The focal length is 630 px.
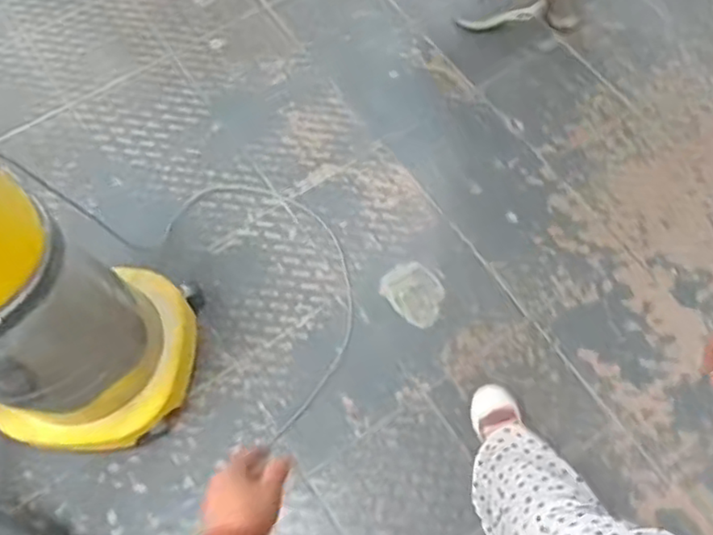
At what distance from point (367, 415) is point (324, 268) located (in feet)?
1.243

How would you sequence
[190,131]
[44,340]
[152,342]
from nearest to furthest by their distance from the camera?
1. [44,340]
2. [152,342]
3. [190,131]

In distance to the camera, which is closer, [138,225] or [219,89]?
[138,225]

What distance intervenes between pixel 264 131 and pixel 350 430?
854 mm

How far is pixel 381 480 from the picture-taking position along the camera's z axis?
132.7cm

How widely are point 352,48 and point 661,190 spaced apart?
0.956m

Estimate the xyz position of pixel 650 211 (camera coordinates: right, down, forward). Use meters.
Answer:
(0.761, -0.148, 1.548)

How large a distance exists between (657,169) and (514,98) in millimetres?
449

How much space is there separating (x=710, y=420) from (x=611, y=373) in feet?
0.780

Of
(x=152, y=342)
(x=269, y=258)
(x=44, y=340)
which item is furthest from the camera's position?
(x=269, y=258)

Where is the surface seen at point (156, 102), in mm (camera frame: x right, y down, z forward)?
(-525, -443, 1876)

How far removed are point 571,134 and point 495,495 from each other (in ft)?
3.398

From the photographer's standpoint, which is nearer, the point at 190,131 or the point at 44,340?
the point at 44,340

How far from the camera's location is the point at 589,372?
1.383 metres

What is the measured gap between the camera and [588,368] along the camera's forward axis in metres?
1.386

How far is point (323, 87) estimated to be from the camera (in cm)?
184.3

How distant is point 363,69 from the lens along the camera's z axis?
184.6 centimetres

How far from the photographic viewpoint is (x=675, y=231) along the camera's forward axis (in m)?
1.514

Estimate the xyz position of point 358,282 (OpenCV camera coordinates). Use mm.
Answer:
(12, 36, 1546)

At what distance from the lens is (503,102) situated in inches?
70.20

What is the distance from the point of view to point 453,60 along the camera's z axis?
1.812m

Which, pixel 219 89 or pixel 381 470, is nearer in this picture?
pixel 381 470

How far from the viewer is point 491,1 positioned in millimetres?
1779
